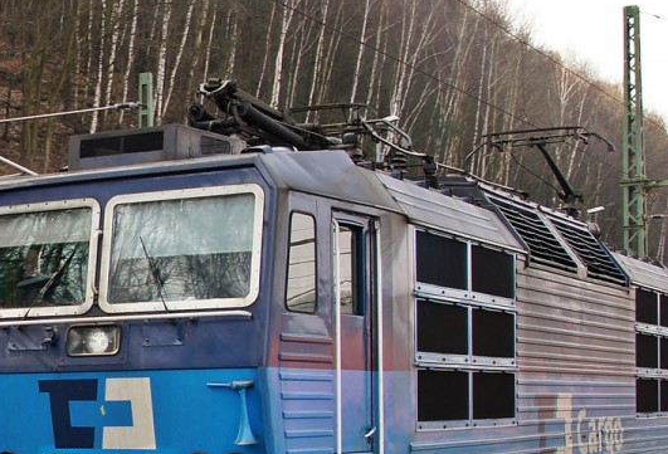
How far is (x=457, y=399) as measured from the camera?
1011 centimetres

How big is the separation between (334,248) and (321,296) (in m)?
0.35

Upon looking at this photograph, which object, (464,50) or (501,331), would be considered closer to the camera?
(501,331)

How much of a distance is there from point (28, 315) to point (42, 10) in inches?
1052

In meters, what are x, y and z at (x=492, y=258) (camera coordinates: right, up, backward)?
(1.34, -0.27, -11.00)

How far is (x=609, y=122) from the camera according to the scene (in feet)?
223

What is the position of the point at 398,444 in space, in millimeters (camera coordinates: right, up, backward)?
(449, -1524, -9046)

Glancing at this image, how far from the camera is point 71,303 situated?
8490mm

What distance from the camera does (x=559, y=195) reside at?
16696mm

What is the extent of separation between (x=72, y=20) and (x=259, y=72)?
335 inches

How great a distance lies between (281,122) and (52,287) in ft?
8.19

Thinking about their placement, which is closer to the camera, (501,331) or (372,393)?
(372,393)

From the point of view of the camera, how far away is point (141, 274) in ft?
27.3

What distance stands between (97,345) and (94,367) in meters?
0.15

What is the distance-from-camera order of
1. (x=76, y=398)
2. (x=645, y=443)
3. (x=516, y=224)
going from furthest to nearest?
(x=645, y=443)
(x=516, y=224)
(x=76, y=398)

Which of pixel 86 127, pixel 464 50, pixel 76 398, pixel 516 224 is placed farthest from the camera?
pixel 464 50

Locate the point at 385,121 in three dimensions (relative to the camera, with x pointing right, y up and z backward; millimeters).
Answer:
(441, 904, -11212)

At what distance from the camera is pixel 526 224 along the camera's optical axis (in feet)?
41.1

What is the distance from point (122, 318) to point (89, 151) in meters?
1.45

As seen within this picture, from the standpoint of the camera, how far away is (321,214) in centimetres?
836

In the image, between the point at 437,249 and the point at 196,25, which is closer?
the point at 437,249

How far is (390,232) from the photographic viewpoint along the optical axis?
906 centimetres

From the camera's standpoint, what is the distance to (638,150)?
2638cm
